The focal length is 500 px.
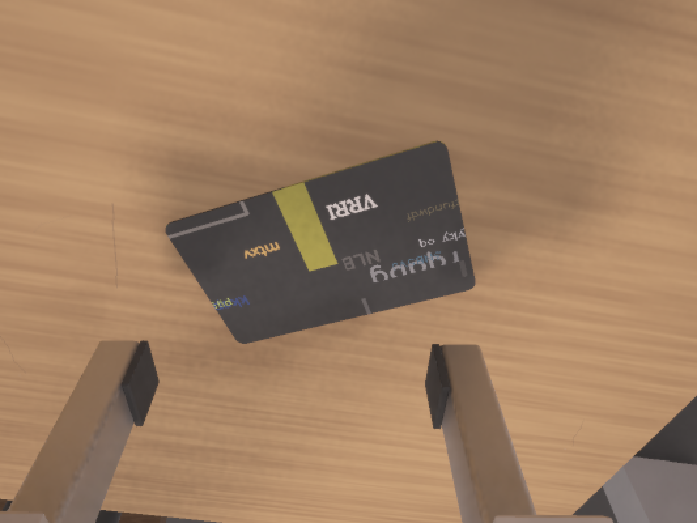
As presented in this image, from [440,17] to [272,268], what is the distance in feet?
0.277

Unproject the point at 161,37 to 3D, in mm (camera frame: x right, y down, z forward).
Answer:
(-44, -53, 119)

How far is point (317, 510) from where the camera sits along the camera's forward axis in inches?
10.03

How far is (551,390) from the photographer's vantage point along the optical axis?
0.198 m

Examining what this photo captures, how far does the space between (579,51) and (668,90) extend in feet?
0.087

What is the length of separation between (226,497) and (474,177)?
0.201 metres

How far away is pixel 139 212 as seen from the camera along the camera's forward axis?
147 mm

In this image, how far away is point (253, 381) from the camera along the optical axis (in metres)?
0.193

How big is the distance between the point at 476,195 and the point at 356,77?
4.8 cm

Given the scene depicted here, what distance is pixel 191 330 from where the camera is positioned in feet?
0.578

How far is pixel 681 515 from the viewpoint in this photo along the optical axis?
144.5 cm

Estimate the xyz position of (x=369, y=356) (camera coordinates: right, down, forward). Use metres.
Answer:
(0.008, 0.035, 0.185)

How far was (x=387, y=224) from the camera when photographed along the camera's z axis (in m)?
0.150

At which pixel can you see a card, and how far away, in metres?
[331,246], 0.154 metres

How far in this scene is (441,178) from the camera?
0.141 metres
